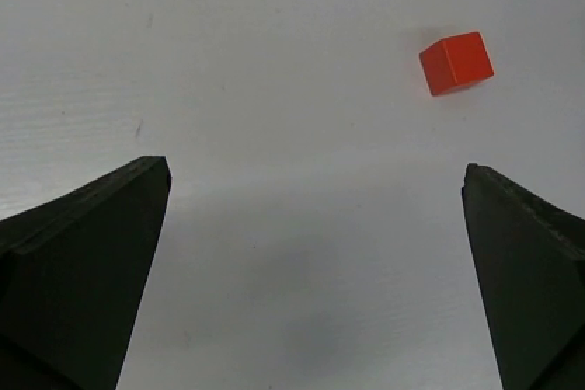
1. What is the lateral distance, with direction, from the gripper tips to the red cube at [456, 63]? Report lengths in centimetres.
7.8 to the right
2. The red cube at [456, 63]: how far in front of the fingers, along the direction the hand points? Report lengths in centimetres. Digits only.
15.0
